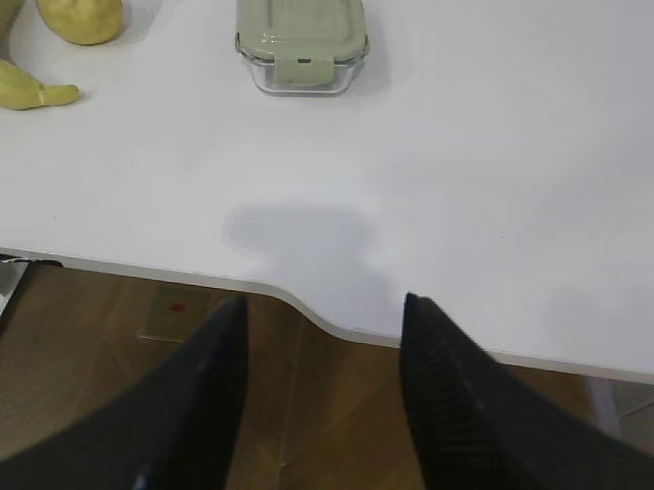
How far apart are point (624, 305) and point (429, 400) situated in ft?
1.008

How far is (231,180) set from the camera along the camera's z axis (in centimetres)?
38.0

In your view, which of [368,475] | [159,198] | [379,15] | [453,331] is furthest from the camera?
[368,475]

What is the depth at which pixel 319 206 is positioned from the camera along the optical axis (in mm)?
372

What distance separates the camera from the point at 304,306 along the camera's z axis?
1.088ft

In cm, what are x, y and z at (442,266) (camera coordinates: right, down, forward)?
(8.0, 2.9, 35.2)

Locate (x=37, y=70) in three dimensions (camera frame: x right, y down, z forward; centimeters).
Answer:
(-24.9, -13.2, 43.0)

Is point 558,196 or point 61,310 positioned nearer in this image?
point 558,196

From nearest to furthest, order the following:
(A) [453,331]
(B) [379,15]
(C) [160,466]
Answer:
(C) [160,466] → (A) [453,331] → (B) [379,15]

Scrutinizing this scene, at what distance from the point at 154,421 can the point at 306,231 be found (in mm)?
290

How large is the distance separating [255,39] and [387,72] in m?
0.134

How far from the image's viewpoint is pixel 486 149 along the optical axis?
41.7 centimetres

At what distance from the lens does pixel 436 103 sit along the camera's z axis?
44.5 cm

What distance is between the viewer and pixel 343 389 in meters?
1.120

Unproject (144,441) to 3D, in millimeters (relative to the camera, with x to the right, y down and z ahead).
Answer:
(-24, 28, 65)

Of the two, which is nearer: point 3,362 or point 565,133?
point 565,133

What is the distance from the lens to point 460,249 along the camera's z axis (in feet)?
1.181

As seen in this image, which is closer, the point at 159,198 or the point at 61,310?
the point at 159,198

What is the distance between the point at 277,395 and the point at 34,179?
0.837m

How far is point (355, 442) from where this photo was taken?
1.055 meters

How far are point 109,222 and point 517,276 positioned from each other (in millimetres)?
287

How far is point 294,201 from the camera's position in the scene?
1.226 ft
